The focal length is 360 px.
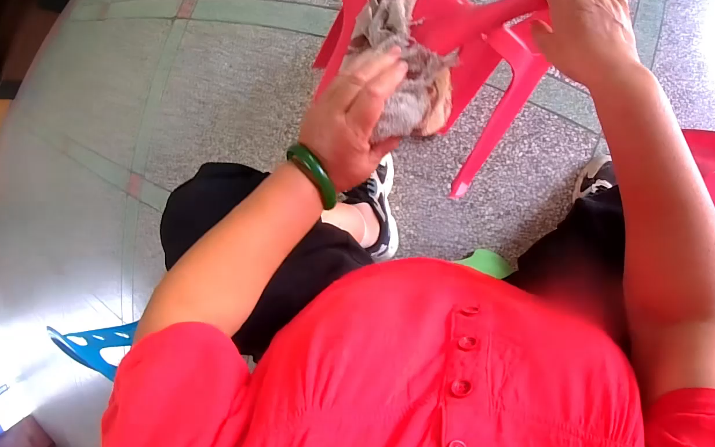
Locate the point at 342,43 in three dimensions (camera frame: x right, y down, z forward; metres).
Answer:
(-0.023, -0.204, 0.367)

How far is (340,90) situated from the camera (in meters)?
0.313

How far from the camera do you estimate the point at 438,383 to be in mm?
194

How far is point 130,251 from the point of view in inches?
41.82

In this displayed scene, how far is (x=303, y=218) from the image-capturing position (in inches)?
13.94

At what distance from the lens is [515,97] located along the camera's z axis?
46.5 cm

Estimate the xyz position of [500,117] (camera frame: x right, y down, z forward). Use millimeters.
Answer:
(206, -161, 483)

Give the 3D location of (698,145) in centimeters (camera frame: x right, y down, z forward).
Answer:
(58.3, -15.8, 39.7)

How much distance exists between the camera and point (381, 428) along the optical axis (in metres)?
0.169

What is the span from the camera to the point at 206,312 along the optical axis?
28.2cm

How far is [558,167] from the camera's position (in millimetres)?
663

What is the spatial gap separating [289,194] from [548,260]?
0.980ft

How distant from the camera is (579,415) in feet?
0.516

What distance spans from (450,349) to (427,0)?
32.7 centimetres
